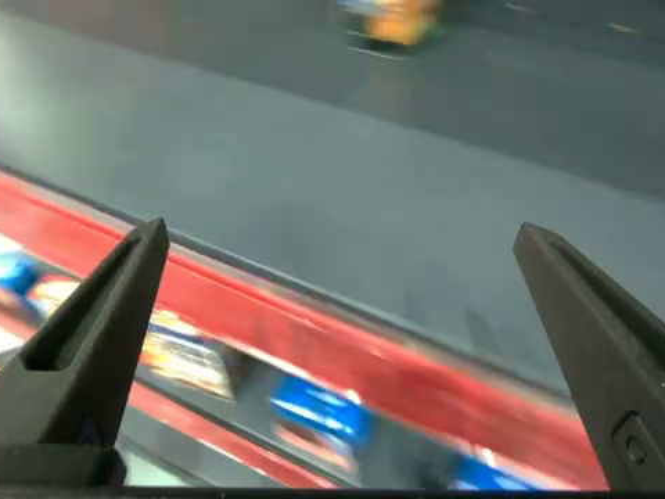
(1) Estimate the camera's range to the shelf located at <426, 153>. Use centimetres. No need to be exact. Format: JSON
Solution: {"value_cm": 29}
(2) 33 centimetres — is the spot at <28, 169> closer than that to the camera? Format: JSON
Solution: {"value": true}
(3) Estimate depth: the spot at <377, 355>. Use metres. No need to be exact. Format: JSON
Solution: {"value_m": 0.22}
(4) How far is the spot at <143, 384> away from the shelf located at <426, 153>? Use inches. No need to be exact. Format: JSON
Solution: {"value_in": 19}
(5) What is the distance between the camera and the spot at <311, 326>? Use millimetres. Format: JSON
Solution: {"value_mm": 221}
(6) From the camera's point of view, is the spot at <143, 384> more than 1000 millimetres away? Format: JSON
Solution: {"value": false}
